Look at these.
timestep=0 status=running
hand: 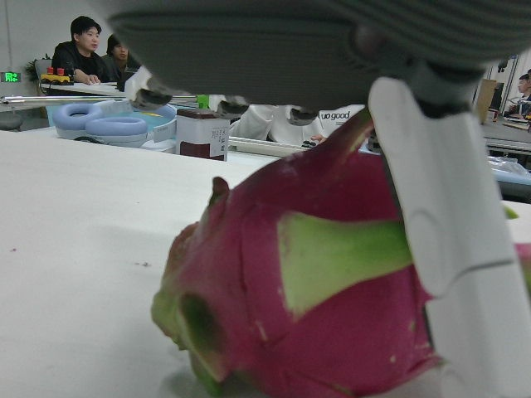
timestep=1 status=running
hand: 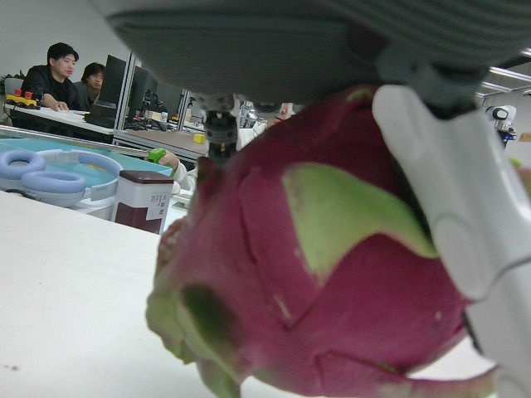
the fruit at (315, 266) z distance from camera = 8.3 centimeters
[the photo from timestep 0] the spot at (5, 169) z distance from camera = 41.4 centimeters
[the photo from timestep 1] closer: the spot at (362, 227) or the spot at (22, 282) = the spot at (362, 227)
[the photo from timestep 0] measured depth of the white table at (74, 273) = 23.5 centimeters
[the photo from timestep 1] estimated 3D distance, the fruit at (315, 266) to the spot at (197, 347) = 4.6 centimeters
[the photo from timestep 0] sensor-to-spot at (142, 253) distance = 26.7 centimeters
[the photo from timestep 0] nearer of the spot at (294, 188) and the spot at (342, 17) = the spot at (342, 17)
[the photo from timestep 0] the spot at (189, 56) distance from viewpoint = 8.4 centimeters
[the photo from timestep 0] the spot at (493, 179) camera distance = 6.7 centimeters
